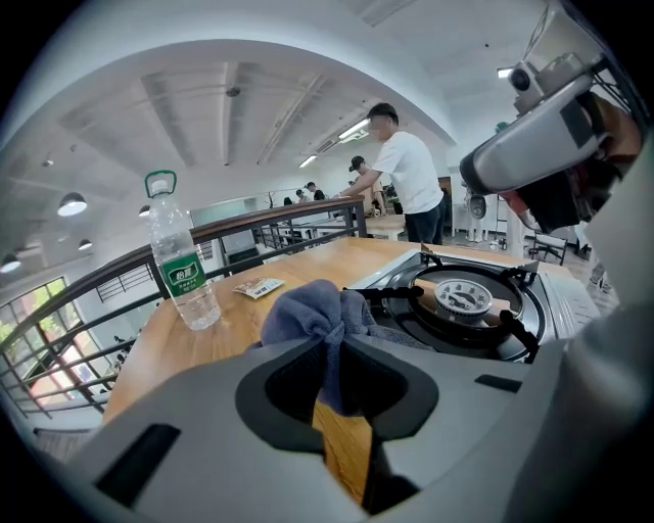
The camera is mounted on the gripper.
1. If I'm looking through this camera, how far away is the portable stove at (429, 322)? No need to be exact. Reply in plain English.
I'd say 5 inches.
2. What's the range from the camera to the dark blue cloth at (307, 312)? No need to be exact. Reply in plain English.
It's 4 inches away.
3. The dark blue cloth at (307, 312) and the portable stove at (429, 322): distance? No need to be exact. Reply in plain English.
They're about 4 inches apart.
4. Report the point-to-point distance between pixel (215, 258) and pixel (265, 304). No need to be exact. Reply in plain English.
Somewhere around 172 inches.
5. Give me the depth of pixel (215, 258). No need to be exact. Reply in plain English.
Roughly 143 inches from the viewpoint.
